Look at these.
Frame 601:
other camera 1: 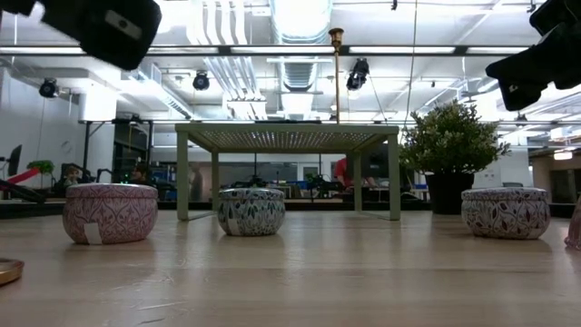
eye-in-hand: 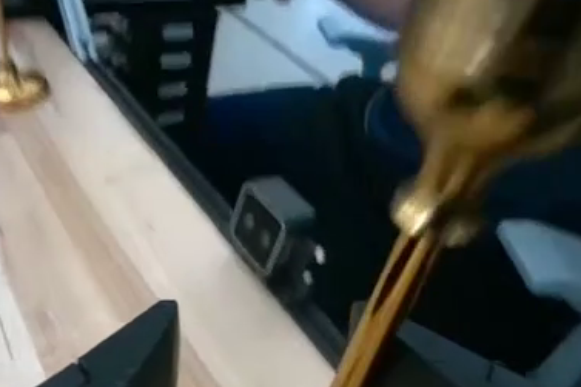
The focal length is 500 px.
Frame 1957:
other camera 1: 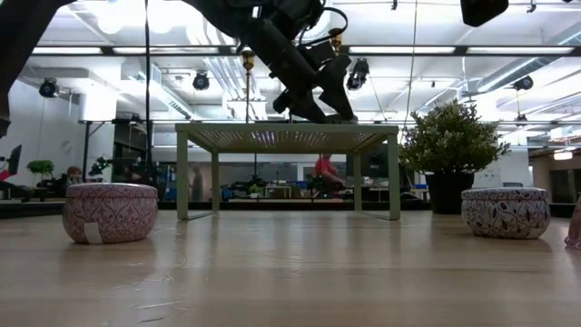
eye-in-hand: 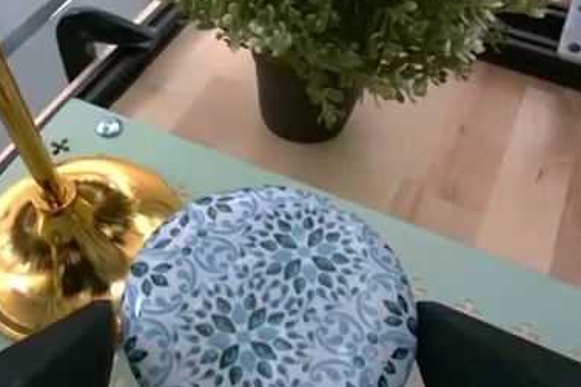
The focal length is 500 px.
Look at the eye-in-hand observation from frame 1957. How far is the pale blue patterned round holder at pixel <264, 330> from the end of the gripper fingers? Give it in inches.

That's about 0.6 in.

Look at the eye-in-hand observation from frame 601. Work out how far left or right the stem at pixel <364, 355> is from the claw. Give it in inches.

Maybe 0.6 in right.

